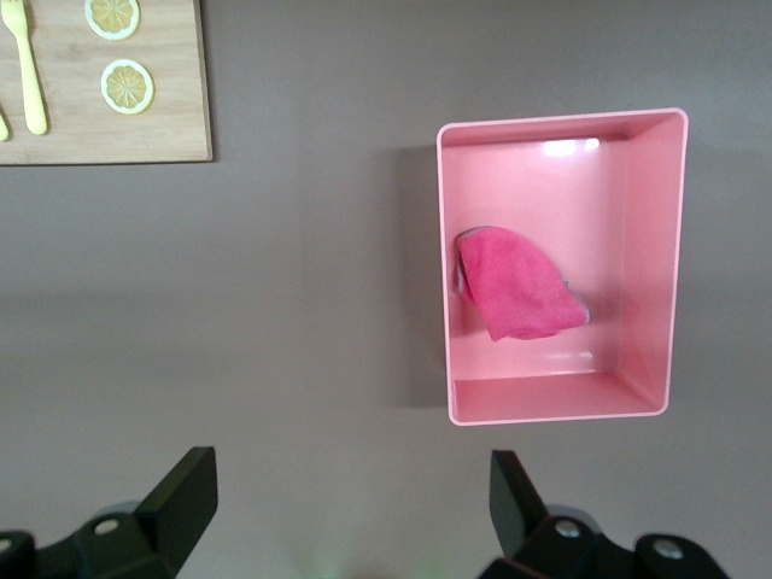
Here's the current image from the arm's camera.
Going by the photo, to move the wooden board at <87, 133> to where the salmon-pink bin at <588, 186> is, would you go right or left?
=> Right
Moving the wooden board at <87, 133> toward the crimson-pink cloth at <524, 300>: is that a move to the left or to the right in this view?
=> Right
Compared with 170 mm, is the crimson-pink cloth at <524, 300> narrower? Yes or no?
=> Yes
